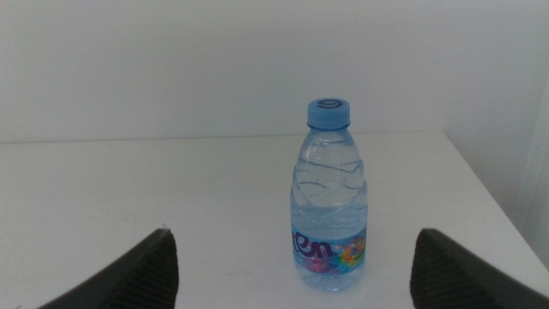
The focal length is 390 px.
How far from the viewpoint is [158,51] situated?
58.9 cm

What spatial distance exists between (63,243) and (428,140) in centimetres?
51.4

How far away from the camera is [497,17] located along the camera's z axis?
53.6cm

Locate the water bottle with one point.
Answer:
[329, 197]

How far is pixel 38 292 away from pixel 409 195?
40.1 centimetres

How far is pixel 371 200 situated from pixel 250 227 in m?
0.147

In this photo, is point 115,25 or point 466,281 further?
point 115,25

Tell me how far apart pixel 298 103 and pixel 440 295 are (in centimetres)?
52.8

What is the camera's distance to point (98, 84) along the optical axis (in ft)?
2.039

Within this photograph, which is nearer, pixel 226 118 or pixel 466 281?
pixel 466 281

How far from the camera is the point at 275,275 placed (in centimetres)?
35.8

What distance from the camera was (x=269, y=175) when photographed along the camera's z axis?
20.80 inches

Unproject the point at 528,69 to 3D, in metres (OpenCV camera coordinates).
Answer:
(0.379, -0.128, 0.566)

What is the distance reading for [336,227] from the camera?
0.305 meters

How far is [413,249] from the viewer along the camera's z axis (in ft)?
1.241

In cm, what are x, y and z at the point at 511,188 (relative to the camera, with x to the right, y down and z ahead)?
(41.2, 5.4, 66.1)

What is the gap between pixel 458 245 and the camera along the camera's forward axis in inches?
4.05

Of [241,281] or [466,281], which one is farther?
[241,281]
